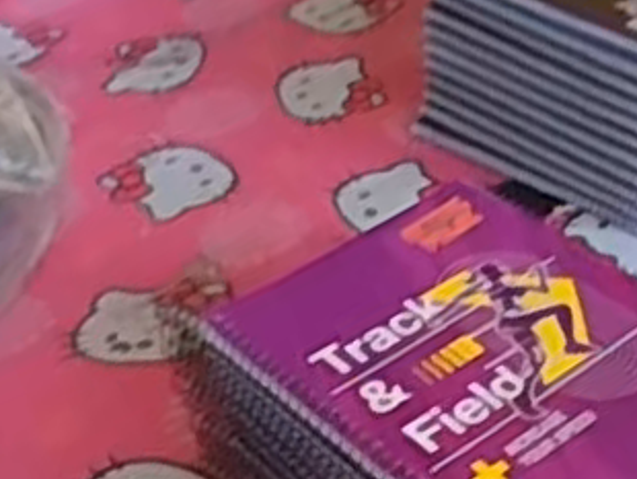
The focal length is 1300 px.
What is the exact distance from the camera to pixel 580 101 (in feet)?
2.432

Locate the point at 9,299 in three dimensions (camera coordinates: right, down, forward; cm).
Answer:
(-17.6, 3.4, 76.0)

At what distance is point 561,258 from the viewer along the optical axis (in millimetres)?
553

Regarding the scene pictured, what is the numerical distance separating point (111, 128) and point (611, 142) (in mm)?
359

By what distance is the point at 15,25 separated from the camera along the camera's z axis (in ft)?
3.485

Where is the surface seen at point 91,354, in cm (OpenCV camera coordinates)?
(-12.3, 6.3, 71.7)

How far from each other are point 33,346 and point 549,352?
12.95 inches

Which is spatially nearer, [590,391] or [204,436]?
[590,391]

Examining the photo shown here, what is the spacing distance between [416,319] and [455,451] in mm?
77

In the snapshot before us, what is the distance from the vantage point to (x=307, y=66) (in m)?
0.961

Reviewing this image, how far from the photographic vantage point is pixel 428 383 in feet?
1.634

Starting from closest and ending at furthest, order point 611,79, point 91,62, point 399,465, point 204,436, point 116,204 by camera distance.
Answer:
point 399,465, point 204,436, point 611,79, point 116,204, point 91,62

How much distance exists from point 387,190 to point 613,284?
29.6 centimetres

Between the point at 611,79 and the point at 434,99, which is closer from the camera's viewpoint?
the point at 611,79

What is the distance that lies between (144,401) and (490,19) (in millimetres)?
304

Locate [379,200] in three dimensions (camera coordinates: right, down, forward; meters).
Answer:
(0.038, -0.024, 0.809)

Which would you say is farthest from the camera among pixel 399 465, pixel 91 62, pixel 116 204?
pixel 91 62

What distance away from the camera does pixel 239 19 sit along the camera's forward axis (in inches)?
40.75

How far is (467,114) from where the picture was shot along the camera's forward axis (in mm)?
826

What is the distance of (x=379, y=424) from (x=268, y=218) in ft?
1.098

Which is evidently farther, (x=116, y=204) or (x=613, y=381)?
(x=116, y=204)

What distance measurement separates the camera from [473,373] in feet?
1.644

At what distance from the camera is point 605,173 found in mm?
750
